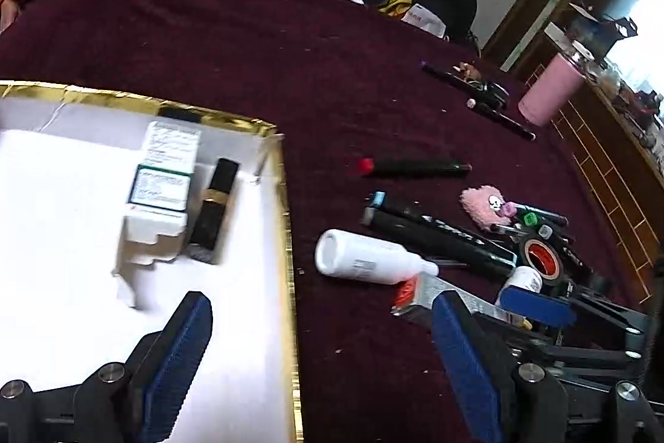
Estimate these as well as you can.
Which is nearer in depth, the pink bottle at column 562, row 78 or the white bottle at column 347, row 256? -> The white bottle
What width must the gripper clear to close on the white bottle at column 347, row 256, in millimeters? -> 28mm
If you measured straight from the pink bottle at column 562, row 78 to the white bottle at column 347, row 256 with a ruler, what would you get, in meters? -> 0.557m
